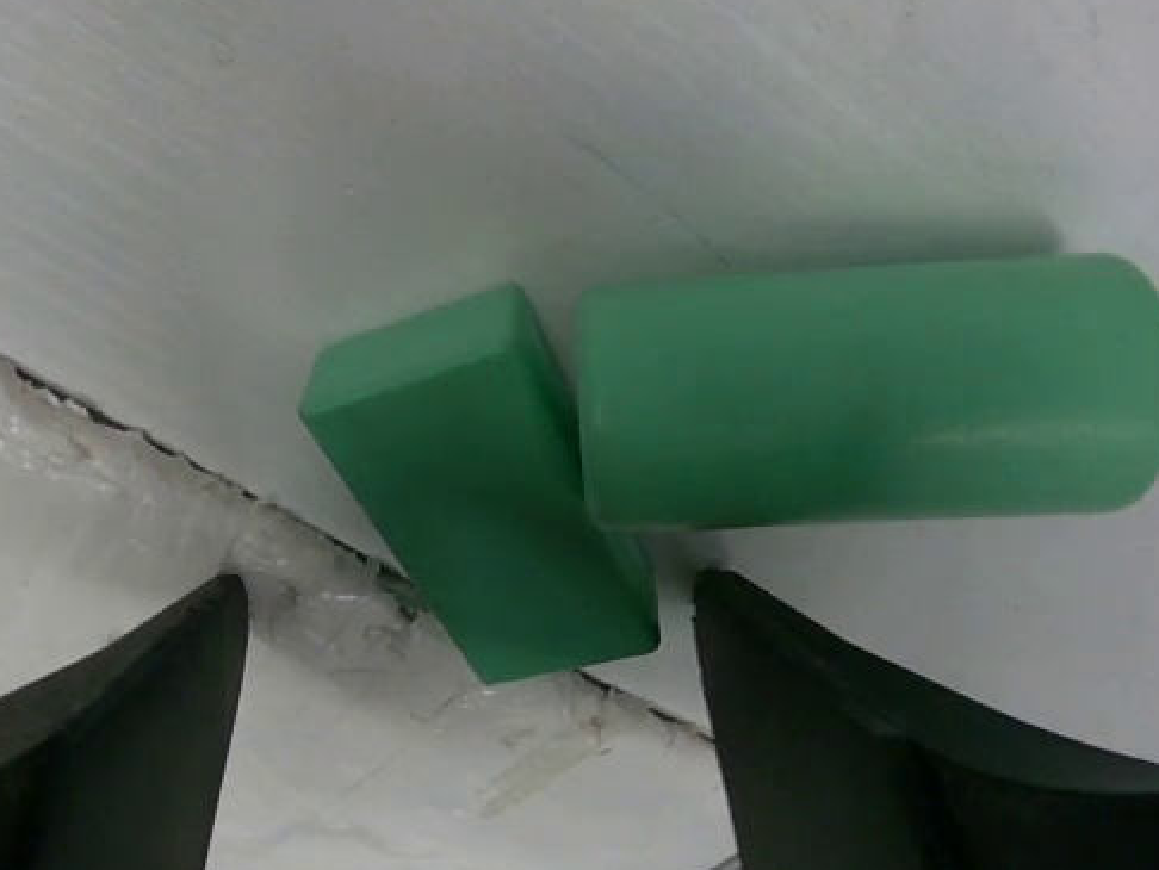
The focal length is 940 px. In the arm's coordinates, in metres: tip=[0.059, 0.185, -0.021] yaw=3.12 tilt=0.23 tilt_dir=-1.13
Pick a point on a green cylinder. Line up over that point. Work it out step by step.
Green cylinder: at (874, 392)
Spot straight below the gripper: (477, 571)
Offset right in the picture ≈ 0.044 m
Offset up in the picture ≈ 0.052 m
Picture right, in the arm's axes = (cos(yaw), sin(yaw)) = (cos(3.12), sin(3.12)) = (-1.000, 0.022)
Picture up, in the arm's axes = (-sin(yaw), cos(yaw)) = (-0.022, -1.000)
Move = offset right · picture right + offset up · picture up = 0.044 · (-1.000, 0.022) + 0.052 · (-0.022, -1.000) = (-0.045, -0.051) m
Goal = tip + move = (0.059, 0.185) + (-0.045, -0.051) = (0.014, 0.134) m
Length of the move = √((-0.045)² + (-0.051)²) = 0.068 m
Lined up already (within 0.02 m)? 0.068 ≥ 0.02, so no
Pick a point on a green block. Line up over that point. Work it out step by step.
Green block: at (480, 480)
Spot straight below the gripper: (477, 571)
Offset right in the picture ≈ 0.002 m
Offset up in the picture ≈ 0.031 m
Picture right, in the arm's axes = (cos(yaw), sin(yaw)) = (cos(3.12), sin(3.12)) = (-1.000, 0.022)
Picture up, in the arm's axes = (-sin(yaw), cos(yaw)) = (-0.022, -1.000)
Move = offset right · picture right + offset up · picture up = 0.002 · (-1.000, 0.022) + 0.031 · (-0.022, -1.000) = (-0.003, -0.031) m
Goal = tip + move = (0.059, 0.185) + (-0.003, -0.031) = (0.056, 0.154) m
Length of the move = √((-0.003)² + (-0.031)²) = 0.031 m
Lined up already (within 0.02 m)? 0.031 ≥ 0.02, so no
